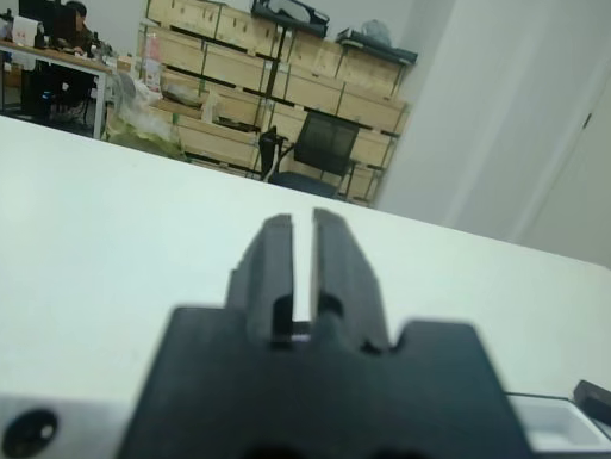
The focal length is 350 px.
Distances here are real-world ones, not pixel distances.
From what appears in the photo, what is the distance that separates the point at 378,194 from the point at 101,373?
3043mm

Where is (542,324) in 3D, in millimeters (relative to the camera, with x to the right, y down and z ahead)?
(257, 103, 376)

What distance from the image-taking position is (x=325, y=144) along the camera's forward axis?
2674mm

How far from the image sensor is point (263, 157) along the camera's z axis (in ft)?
8.609

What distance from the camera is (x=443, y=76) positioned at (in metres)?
2.699

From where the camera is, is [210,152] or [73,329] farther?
[210,152]

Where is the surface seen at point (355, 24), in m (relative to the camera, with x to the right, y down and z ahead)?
(0.420, -1.720, 3.052)

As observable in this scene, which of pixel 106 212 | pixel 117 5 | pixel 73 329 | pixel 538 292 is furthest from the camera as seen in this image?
pixel 117 5

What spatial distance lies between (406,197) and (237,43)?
1.850 metres

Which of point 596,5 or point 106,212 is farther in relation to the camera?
point 596,5

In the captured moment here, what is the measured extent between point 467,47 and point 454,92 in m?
0.307

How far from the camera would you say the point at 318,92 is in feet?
9.673

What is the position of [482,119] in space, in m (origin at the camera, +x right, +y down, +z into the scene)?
(1.372, -0.845, 2.774)

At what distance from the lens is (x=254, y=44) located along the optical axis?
2.873m

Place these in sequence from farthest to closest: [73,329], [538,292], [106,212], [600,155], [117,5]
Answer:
1. [117,5]
2. [600,155]
3. [538,292]
4. [106,212]
5. [73,329]

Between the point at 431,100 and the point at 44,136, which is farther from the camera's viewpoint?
the point at 431,100

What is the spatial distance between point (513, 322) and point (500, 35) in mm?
2926

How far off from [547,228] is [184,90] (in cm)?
300.5

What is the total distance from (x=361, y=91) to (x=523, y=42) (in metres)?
1.183

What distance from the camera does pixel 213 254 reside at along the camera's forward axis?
33.0 cm

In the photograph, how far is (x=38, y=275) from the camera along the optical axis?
0.238 meters

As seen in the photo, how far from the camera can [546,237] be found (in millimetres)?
2704

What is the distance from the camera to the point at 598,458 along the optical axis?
19.0cm
